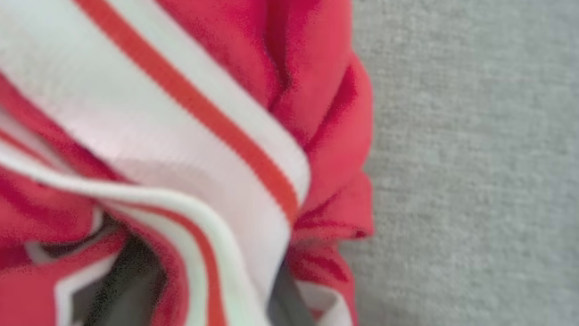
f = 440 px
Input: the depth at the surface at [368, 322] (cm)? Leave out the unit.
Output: 11.8
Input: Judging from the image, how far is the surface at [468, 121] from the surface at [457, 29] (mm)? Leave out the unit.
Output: 27
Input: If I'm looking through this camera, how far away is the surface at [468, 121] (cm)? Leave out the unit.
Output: 12.9
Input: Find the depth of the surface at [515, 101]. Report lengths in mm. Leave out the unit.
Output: 133
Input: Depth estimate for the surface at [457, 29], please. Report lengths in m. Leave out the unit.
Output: 0.132
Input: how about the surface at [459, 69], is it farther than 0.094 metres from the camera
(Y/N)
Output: Y.
